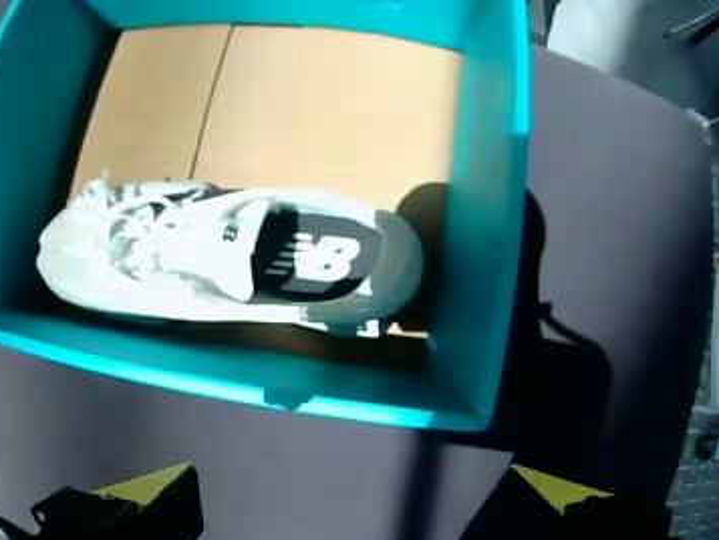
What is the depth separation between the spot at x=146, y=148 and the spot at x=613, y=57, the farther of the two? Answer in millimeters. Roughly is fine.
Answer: 913
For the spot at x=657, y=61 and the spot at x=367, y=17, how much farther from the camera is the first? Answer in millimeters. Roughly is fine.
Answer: 938
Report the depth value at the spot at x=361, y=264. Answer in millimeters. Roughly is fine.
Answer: 277
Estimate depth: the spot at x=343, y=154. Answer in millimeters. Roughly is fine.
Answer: 333
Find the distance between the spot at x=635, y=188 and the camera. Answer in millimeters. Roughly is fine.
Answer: 350
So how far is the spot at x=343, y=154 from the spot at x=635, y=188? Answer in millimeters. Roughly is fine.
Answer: 283
